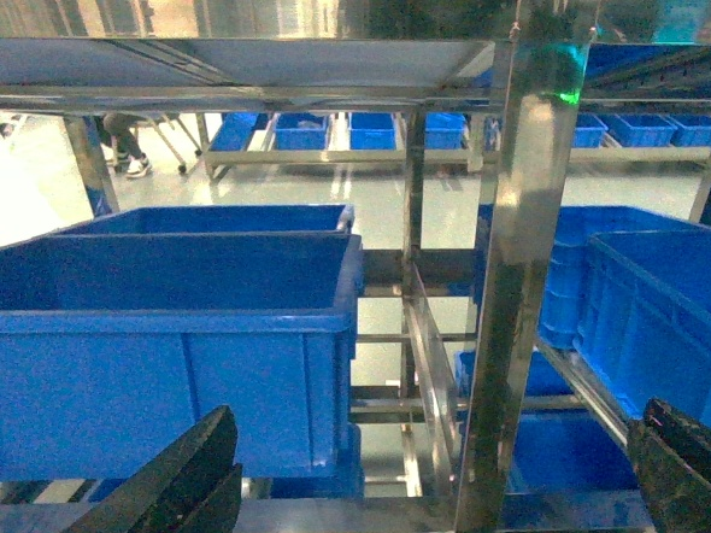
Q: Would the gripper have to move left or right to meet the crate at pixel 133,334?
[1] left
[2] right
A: 1
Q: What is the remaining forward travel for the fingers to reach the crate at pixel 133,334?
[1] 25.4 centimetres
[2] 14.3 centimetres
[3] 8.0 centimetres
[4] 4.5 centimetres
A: 1
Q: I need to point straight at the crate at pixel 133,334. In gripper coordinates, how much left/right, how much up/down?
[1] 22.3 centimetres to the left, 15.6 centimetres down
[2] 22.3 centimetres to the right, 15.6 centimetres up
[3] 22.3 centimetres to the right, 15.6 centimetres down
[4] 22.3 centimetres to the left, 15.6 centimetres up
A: 1
